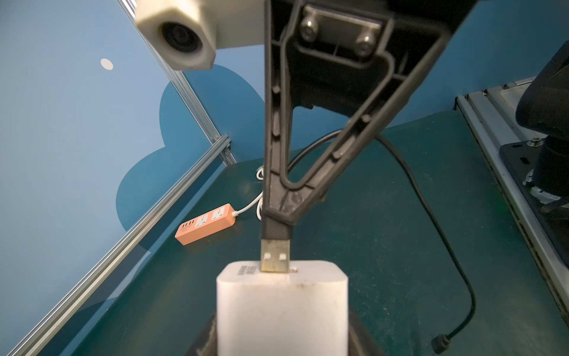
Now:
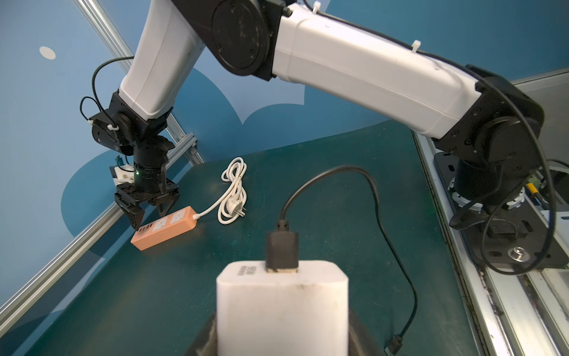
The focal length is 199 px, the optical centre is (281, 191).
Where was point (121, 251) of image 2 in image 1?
[165, 246]
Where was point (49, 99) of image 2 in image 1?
[107, 106]
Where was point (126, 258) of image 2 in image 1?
[170, 252]
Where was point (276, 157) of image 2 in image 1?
[311, 155]
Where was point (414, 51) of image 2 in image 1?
moved
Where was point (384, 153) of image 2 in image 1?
[435, 148]
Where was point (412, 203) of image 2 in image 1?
[475, 200]
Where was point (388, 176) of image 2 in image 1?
[442, 171]
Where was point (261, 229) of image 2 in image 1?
[303, 226]
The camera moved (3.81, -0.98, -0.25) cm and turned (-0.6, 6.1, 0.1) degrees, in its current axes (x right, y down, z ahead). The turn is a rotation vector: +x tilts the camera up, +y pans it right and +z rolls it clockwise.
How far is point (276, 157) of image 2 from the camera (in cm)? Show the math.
In image 1: (311, 155)
Lens distortion: small
Corrected for the turn = (311, 155) rotated by (0.6, -6.1, -0.1) degrees = (290, 153)
Disparity in x = 290 - 276 = 14 px
Pixels from centre = 290 - 281 = 9 px
Depth = (focal length * move right - pixels from centre * move ahead) / disparity = (199 * 3.81 - 9 * (-0.25)) / 14 = (758.19 - (-2.25)) / 14 = 760.44 / 14 = 54.3 cm
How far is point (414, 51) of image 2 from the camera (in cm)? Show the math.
In image 1: it moved, so can't triangulate
Depth: about 18.6 cm
